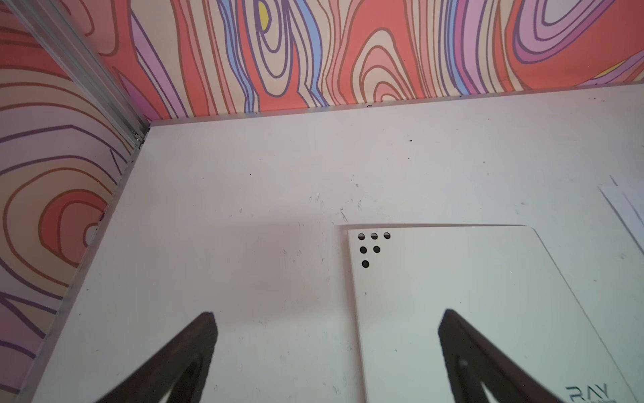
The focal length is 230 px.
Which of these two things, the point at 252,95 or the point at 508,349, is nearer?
the point at 508,349

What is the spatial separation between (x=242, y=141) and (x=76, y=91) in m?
0.241

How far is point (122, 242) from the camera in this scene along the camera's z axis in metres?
0.278

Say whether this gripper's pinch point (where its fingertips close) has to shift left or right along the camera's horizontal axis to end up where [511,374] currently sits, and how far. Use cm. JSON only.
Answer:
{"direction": "right", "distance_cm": 5.3}

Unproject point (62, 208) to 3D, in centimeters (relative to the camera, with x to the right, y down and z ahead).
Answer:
(-34.6, 1.2, 29.8)

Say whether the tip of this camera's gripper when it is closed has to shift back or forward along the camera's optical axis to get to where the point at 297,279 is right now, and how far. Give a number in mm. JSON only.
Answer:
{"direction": "forward", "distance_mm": 158}

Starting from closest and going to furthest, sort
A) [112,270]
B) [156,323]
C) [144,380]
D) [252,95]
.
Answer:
[144,380] < [156,323] < [112,270] < [252,95]

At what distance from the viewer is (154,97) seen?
399 millimetres

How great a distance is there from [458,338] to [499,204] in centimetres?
29.2

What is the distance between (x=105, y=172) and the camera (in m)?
0.367

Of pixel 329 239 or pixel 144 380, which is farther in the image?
pixel 329 239

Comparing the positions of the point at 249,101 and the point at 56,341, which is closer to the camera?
the point at 56,341

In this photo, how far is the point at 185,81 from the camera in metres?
0.384

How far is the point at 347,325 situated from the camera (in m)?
0.228

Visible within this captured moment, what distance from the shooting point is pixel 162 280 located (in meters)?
0.253

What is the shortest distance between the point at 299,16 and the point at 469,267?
39.2cm

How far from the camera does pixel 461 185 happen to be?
320mm

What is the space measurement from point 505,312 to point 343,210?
19.8 cm

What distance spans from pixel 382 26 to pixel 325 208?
0.955 feet

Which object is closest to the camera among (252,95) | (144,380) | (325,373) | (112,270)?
(144,380)

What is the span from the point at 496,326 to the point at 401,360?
101mm

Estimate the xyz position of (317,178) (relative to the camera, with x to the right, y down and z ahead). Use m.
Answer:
(-0.009, -0.026, 0.329)

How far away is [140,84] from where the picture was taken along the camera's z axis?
0.380 metres

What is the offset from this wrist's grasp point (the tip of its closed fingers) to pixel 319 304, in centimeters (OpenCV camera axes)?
(-0.4, 5.4, 14.4)

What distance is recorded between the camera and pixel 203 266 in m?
0.261

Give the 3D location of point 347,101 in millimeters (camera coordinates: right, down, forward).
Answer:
(48, -179, 446)

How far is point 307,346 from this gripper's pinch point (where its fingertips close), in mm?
150
